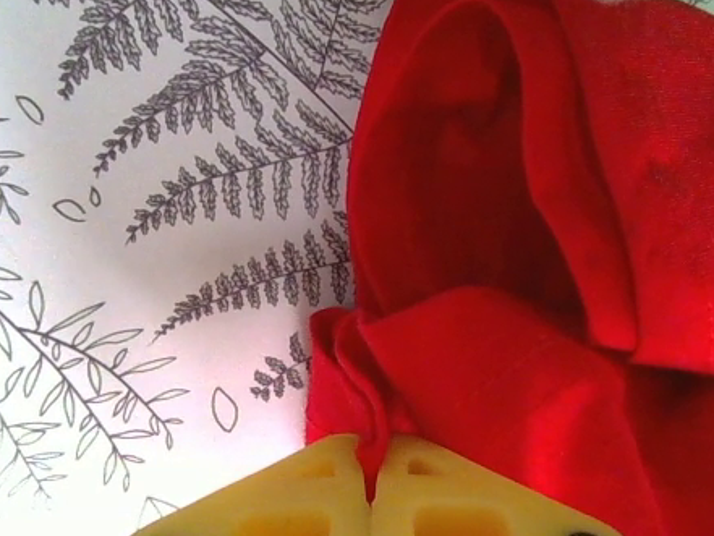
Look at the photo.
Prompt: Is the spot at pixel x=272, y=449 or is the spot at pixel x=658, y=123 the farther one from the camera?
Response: spot at pixel x=272, y=449

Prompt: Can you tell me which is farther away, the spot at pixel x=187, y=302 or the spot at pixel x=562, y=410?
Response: spot at pixel x=187, y=302

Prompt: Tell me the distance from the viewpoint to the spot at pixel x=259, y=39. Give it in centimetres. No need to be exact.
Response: 11

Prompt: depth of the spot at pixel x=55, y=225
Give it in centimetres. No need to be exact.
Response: 10

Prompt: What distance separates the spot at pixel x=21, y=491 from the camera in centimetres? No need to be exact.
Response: 11

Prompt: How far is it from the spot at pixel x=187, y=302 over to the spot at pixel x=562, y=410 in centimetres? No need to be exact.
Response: 7

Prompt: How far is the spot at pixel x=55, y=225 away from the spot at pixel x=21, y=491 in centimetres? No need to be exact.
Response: 5

